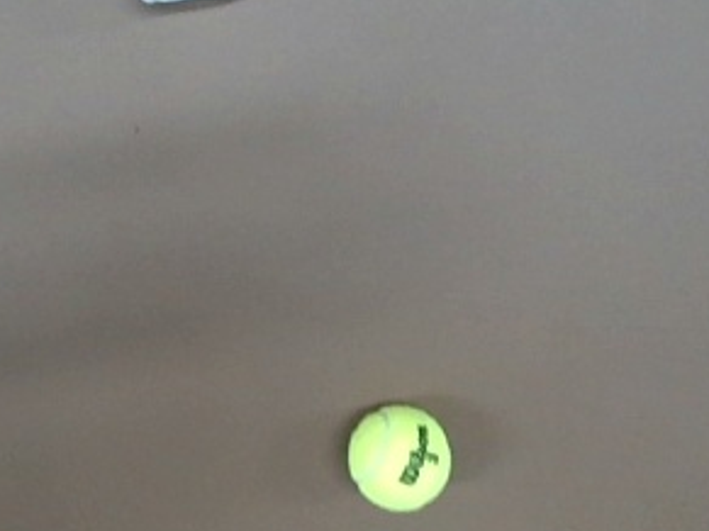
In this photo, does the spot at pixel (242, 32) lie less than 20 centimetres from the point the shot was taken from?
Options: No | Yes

No

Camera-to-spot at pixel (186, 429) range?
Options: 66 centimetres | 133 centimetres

66 centimetres

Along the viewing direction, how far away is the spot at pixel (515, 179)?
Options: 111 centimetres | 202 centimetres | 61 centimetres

61 centimetres

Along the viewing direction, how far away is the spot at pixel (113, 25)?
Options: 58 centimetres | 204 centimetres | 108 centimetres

58 centimetres

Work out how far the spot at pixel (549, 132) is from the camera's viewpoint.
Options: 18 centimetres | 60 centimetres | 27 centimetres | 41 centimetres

60 centimetres

